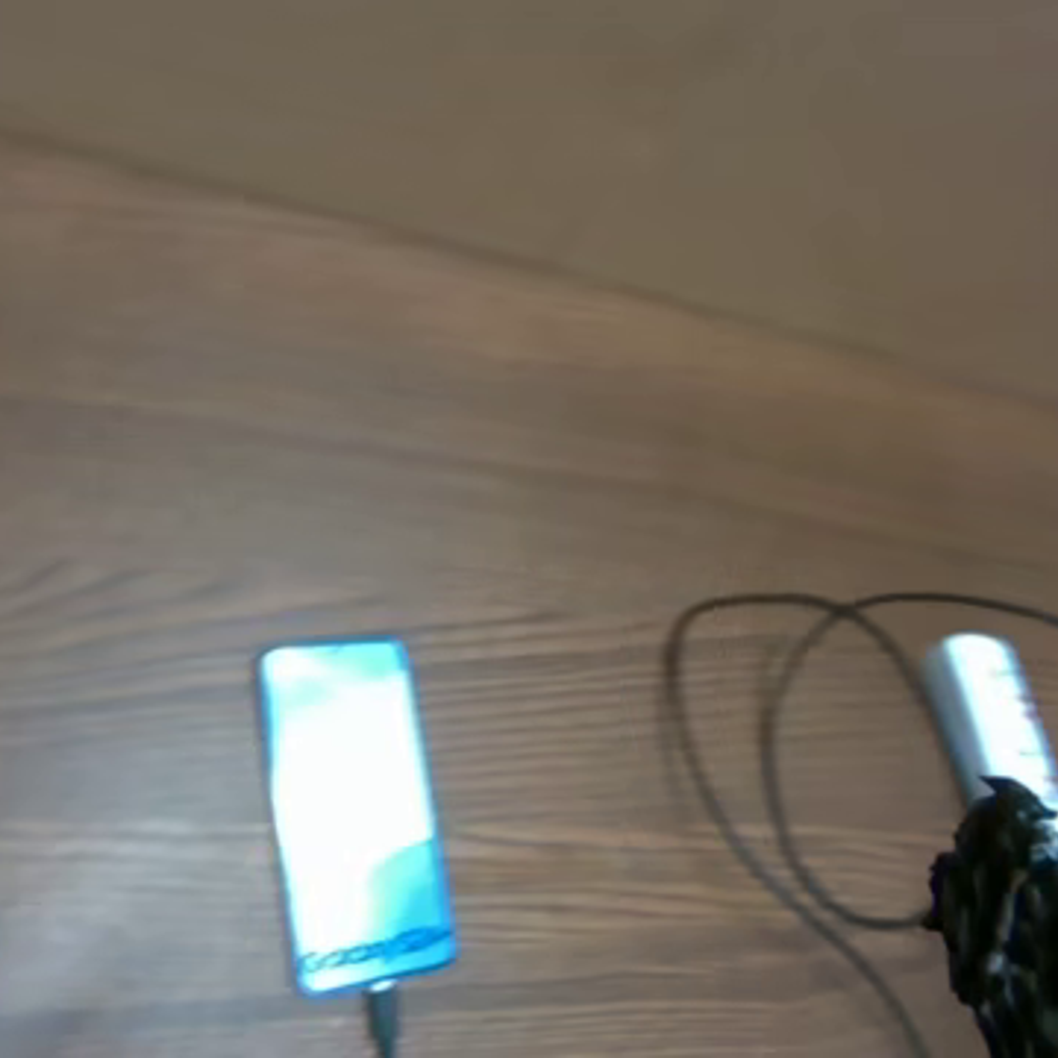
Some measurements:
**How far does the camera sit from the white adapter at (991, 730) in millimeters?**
623mm.

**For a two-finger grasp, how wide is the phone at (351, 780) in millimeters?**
78mm.

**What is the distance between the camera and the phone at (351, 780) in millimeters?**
453mm.

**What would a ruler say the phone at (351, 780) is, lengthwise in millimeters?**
155mm.

